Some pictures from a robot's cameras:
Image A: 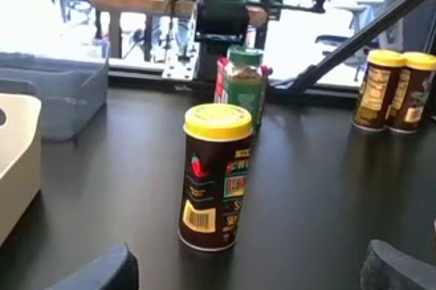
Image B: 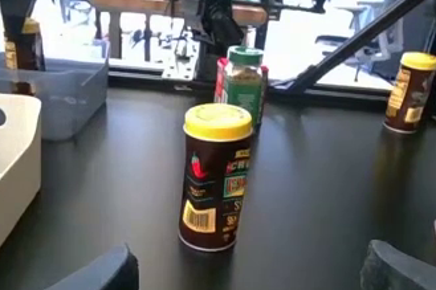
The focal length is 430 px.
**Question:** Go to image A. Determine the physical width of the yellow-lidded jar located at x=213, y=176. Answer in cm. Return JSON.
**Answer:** {"estimate_cm": 4.9}

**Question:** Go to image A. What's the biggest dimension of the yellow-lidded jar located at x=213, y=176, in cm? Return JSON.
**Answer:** {"estimate_cm": 12.4}

